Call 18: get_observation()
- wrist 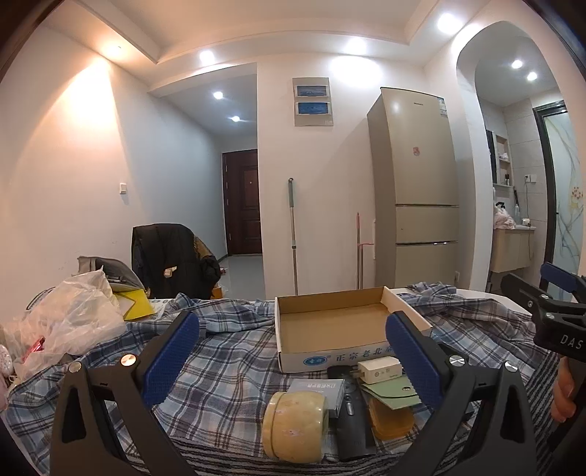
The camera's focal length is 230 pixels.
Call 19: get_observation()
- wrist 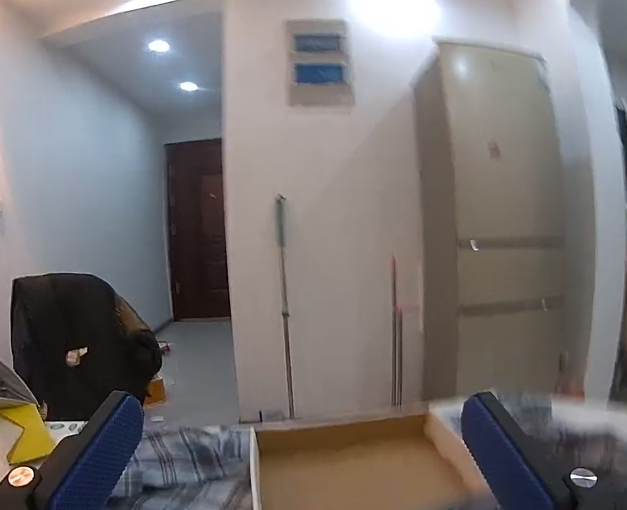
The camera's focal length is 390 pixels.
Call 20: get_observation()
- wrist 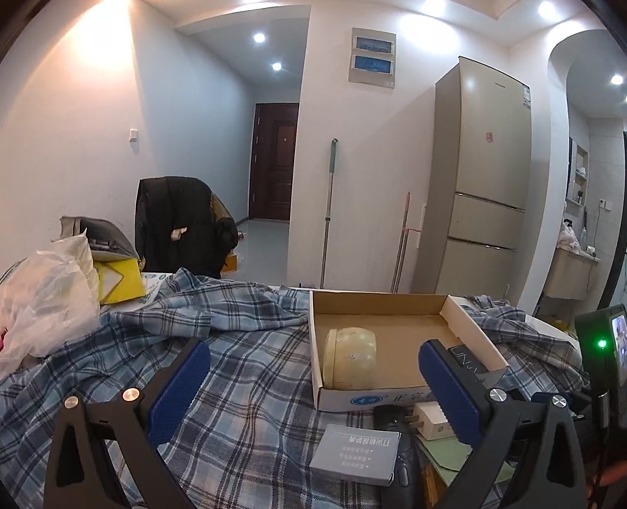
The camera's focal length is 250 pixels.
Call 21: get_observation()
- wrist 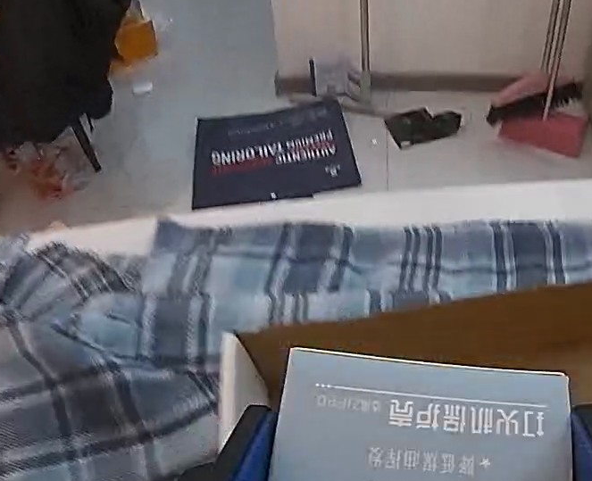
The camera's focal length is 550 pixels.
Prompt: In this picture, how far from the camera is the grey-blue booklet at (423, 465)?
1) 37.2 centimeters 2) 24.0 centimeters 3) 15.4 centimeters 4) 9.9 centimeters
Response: 4) 9.9 centimeters

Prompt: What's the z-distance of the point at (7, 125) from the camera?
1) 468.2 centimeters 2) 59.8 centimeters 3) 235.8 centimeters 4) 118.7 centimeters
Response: 4) 118.7 centimeters

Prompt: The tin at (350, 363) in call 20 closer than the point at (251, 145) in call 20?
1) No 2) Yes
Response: 2) Yes

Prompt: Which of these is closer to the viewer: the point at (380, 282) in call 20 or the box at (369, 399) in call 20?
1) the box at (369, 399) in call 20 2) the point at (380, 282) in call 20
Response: 1) the box at (369, 399) in call 20

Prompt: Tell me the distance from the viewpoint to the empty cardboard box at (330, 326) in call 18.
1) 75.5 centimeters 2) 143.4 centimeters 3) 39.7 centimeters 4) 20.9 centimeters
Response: 3) 39.7 centimeters

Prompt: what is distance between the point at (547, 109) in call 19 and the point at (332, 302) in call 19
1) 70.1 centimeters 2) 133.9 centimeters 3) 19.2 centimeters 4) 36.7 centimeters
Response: 2) 133.9 centimeters

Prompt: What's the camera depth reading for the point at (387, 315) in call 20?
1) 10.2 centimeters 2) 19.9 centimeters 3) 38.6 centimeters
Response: 3) 38.6 centimeters

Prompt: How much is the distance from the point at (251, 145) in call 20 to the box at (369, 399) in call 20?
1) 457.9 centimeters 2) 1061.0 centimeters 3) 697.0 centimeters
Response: 1) 457.9 centimeters

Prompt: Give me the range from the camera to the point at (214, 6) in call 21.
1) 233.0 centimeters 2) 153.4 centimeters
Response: 1) 233.0 centimeters

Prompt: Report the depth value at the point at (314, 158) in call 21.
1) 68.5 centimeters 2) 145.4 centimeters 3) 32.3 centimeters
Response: 2) 145.4 centimeters

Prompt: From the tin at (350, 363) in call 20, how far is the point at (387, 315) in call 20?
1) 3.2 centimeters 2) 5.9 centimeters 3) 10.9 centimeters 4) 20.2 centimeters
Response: 4) 20.2 centimeters

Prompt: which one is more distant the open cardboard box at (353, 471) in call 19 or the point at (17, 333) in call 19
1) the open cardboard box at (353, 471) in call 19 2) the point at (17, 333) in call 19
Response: 2) the point at (17, 333) in call 19

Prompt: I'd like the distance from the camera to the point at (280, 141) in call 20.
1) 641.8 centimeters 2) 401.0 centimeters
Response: 2) 401.0 centimeters

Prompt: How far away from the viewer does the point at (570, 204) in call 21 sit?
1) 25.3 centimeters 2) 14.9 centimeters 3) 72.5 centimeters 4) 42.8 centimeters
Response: 1) 25.3 centimeters

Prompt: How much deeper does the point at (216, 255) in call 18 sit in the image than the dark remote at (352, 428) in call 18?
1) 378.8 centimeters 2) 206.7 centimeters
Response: 1) 378.8 centimeters

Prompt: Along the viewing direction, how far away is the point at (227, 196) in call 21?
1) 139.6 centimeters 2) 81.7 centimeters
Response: 1) 139.6 centimeters

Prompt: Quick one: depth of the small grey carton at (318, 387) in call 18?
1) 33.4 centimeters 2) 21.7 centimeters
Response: 2) 21.7 centimeters

